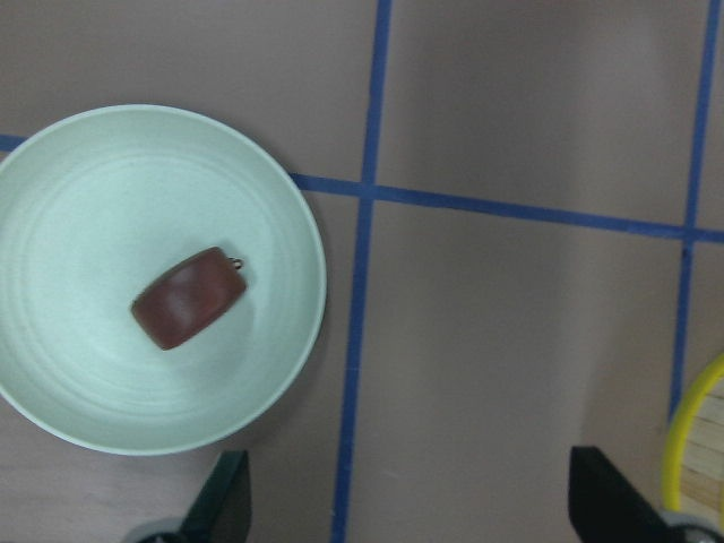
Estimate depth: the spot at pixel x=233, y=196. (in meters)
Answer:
0.324 m
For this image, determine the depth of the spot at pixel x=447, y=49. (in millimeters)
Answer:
354 mm
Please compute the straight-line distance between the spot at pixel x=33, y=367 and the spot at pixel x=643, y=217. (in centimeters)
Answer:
41.4 cm
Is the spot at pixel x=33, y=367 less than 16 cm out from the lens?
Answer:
No
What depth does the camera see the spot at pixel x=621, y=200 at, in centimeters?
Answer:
37.8 cm
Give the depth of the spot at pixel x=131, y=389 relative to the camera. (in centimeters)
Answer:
31.7 cm
